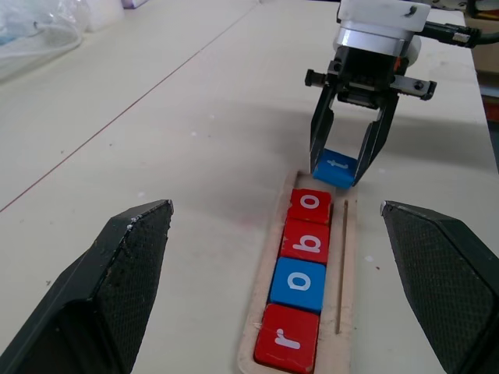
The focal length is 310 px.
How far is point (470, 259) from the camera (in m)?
0.065
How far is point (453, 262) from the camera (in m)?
0.068
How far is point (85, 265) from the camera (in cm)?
6.2
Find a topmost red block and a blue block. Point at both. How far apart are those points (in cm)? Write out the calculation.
Topmost red block: at (310, 204), depth ≈ 23.6 cm
Blue block: at (299, 280), depth ≈ 19.4 cm
Gap in the image plane ≈ 4.9 cm
Depth gap = 23.6 − 19.4 = 4.2 cm
Distance = √(gap in the image plane² + depth gap²) = √(4.9² + 4.2²) = 6.5 cm
